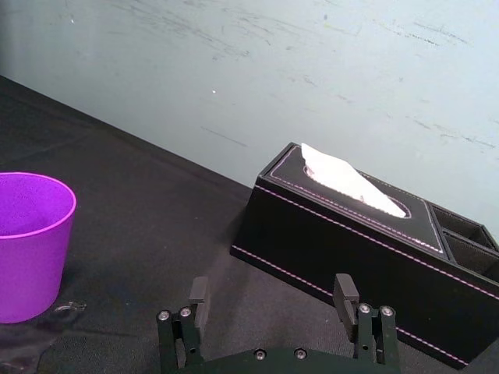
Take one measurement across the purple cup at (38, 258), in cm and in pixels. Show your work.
Real span ≈ 9.4 cm
Edge pixels: (38, 174), (38, 315)
Span in pixels = 315 - 174 = 141 px
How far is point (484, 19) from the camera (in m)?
0.48
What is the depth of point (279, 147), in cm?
67.8
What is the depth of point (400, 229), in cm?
26.6
